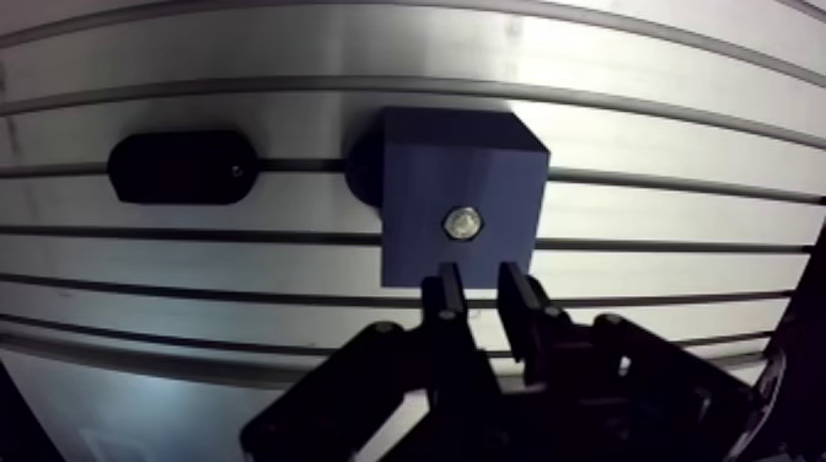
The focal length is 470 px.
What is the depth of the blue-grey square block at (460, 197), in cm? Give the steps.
True span ~ 7.2 cm
Edges: (384, 197), (541, 197)
Span in the image = 541 - 384 = 157 px
Distance = focal length * true span / span in the image = 470 * 7.2 / 157 = 21.6 cm
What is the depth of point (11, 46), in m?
0.23
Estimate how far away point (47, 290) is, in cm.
32.5
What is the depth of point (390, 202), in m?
0.21
